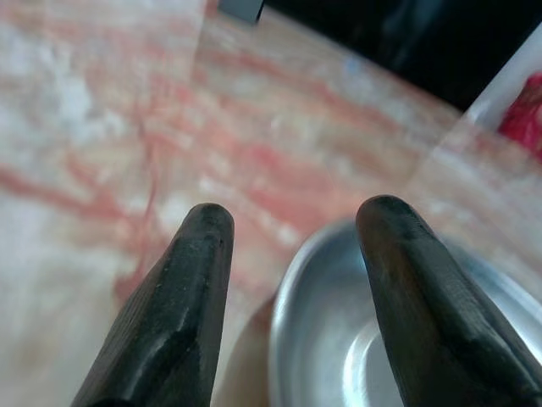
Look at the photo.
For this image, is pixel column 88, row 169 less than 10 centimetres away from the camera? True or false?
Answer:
false
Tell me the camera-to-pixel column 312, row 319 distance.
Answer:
15.9 centimetres
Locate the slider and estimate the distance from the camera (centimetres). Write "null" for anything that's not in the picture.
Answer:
null
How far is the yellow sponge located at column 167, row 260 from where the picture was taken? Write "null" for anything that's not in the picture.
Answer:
null
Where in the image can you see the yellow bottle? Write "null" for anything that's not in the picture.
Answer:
null
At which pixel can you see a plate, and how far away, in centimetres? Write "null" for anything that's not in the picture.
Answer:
column 340, row 347, 16.2 centimetres
